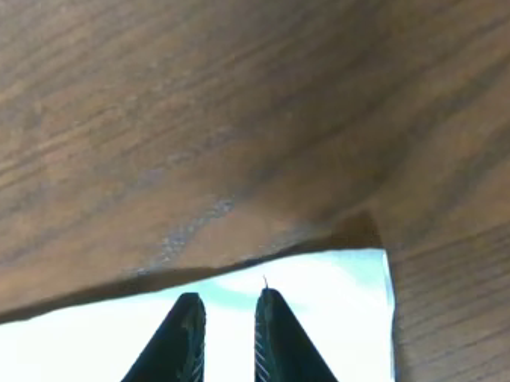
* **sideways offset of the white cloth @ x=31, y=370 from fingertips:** left: 8 centimeters
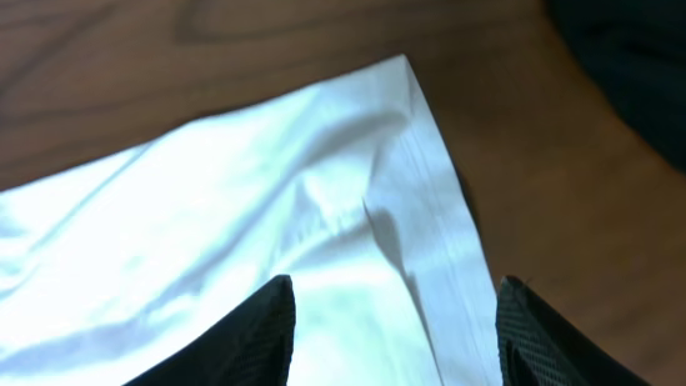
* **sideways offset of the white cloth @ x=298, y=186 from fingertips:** left: 5 centimeters
